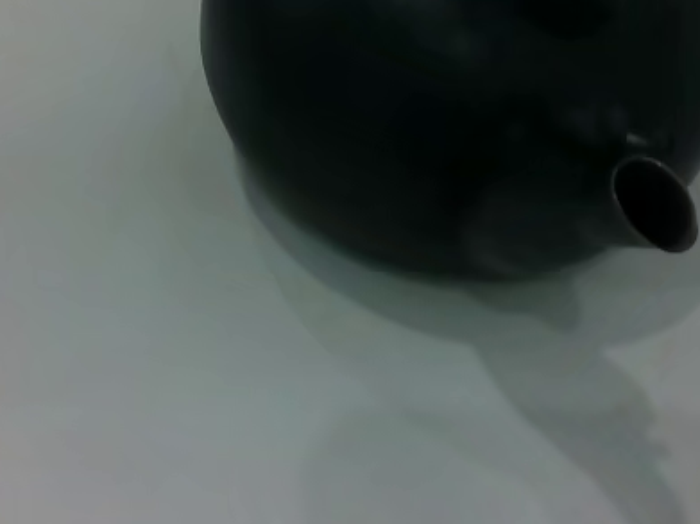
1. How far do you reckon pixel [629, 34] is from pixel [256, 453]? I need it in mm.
Around 116 mm, point to point.
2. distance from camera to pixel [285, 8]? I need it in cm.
The camera is 23.1 cm from pixel [285, 8].
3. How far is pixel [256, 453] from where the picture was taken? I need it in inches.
It's about 9.1 in away.
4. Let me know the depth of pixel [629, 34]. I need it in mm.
Approximately 219 mm.
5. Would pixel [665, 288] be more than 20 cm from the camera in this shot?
Yes.
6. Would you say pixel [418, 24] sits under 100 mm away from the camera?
No.
